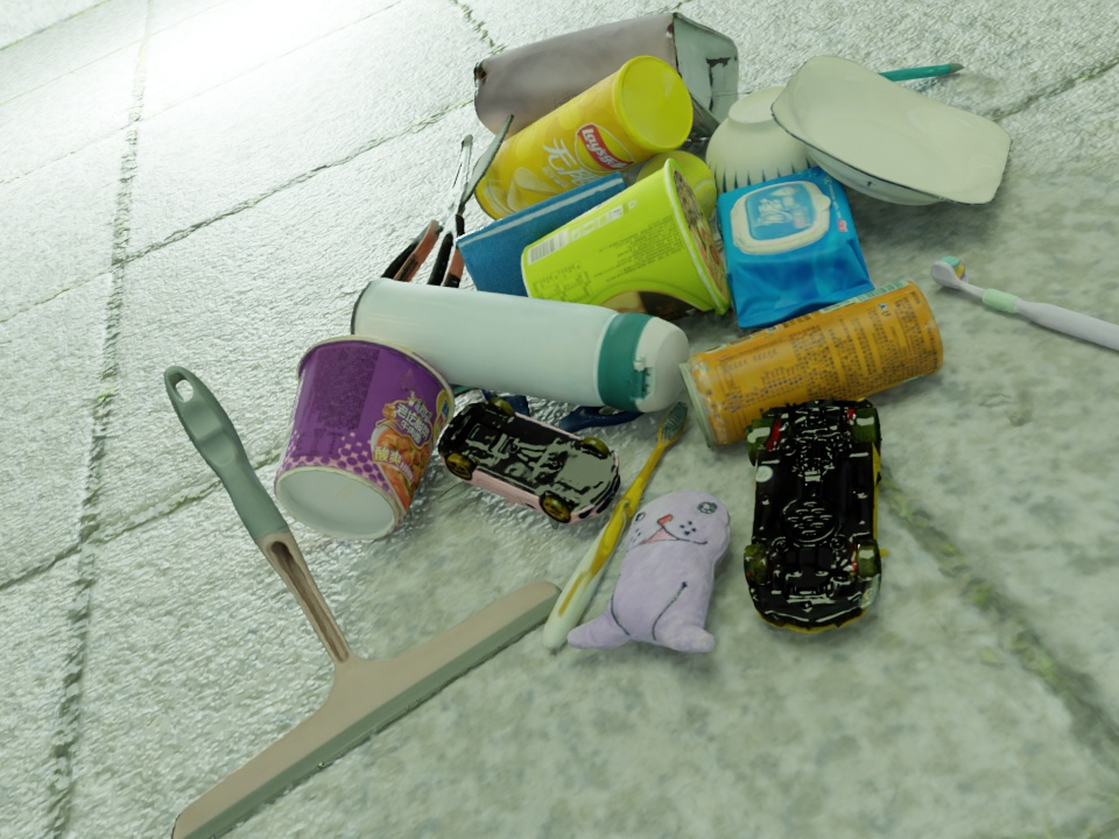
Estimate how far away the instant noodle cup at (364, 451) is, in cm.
69.8
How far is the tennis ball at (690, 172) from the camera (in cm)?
83.3
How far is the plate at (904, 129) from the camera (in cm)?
76.4
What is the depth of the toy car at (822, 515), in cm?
56.2
